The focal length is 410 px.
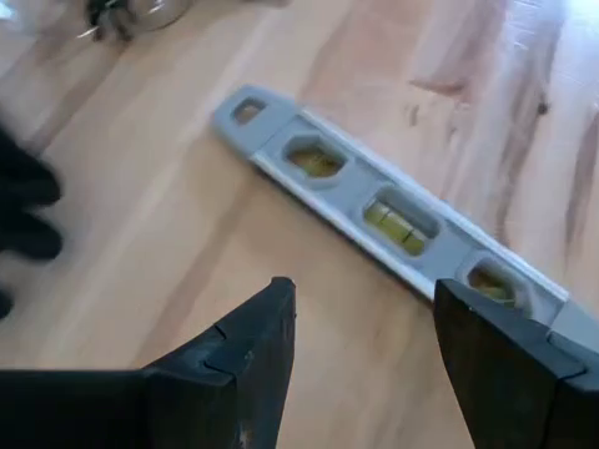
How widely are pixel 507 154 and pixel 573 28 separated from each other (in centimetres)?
11.1

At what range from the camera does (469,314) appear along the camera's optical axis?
8.1 centimetres

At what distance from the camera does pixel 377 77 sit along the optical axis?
23.7 cm

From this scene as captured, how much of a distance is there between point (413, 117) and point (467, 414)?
0.574ft

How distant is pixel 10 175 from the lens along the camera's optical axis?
173mm

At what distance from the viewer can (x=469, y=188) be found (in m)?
0.206

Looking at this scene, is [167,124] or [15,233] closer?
[15,233]

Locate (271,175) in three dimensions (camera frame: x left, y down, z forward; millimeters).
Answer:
(14, -24, 201)

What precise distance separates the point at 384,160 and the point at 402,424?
0.419ft

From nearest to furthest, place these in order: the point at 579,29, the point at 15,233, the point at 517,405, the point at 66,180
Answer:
the point at 517,405, the point at 15,233, the point at 66,180, the point at 579,29

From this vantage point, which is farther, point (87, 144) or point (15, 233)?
point (87, 144)

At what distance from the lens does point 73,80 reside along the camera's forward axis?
0.806ft

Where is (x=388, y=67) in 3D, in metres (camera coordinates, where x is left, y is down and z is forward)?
(-0.054, -0.094, 0.240)

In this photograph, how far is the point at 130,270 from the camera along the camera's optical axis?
0.645 ft

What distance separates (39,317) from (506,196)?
234 mm

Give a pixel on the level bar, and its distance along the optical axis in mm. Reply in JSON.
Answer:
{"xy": [396, 218], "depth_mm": 191}

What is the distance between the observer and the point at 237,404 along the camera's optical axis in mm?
62

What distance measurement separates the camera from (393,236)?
0.614 feet
